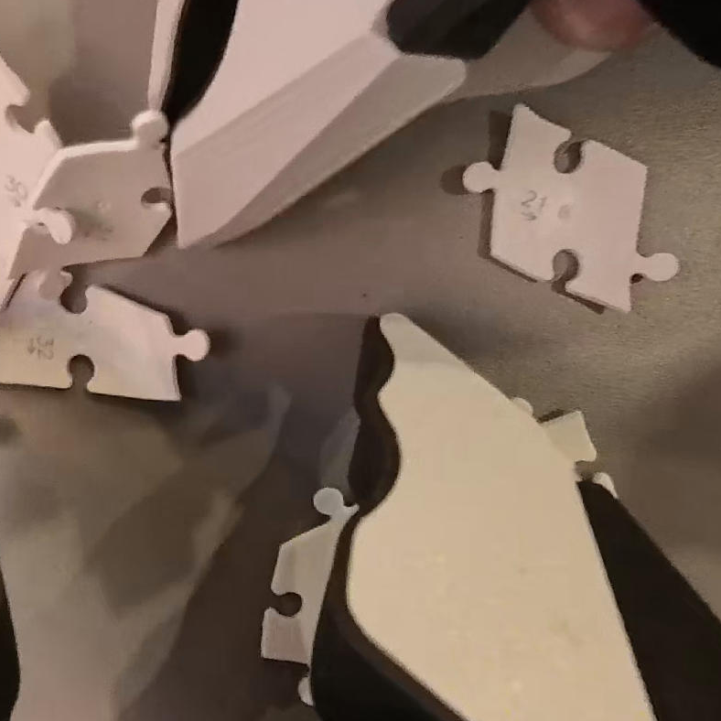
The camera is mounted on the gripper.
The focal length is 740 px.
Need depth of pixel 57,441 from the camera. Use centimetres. ~13.6 centimetres
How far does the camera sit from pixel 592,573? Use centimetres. ~8.4 centimetres
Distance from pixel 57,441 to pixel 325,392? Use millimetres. ~54 millimetres
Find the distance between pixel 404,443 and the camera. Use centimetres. ~9.8 centimetres
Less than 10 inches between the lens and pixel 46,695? Yep
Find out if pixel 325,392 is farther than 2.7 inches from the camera Yep
